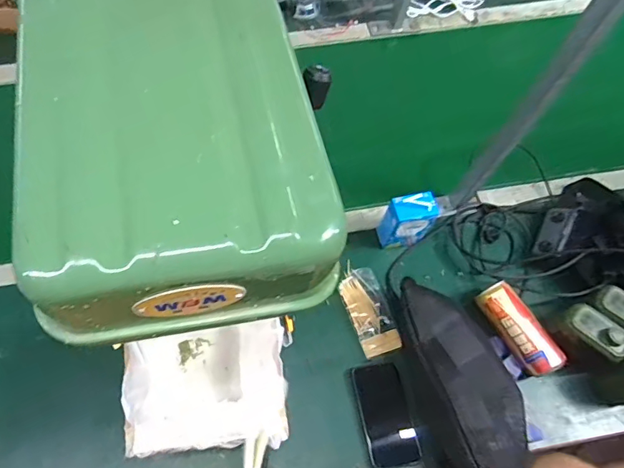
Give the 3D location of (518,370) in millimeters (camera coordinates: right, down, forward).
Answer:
(313, 214, 776)

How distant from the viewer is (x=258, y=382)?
0.517m

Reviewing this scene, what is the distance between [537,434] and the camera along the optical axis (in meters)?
0.733

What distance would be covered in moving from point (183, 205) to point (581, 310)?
0.717 m

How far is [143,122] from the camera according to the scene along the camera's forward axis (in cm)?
20.6

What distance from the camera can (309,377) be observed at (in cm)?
73.8

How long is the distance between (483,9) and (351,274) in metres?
0.714

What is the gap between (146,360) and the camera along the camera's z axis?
0.505 metres

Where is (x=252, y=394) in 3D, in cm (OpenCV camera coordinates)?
(-6.6, 17.6, 50.9)

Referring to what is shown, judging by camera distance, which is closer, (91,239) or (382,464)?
(91,239)

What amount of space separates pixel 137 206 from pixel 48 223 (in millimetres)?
35

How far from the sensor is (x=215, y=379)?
0.527 meters

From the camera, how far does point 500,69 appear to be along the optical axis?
150.1cm

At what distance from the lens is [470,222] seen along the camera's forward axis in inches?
35.21

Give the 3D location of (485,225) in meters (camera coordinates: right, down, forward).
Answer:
(0.297, -0.010, 0.890)

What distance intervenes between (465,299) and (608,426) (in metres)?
0.273

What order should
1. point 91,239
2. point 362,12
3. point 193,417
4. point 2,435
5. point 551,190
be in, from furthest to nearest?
1. point 362,12
2. point 551,190
3. point 2,435
4. point 193,417
5. point 91,239

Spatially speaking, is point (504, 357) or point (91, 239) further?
point (504, 357)

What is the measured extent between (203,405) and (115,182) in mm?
368

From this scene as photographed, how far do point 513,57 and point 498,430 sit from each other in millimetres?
1130

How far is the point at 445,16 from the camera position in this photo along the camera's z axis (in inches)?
43.95

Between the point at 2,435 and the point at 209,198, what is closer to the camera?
the point at 209,198

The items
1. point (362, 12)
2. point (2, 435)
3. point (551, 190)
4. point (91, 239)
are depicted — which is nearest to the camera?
point (91, 239)
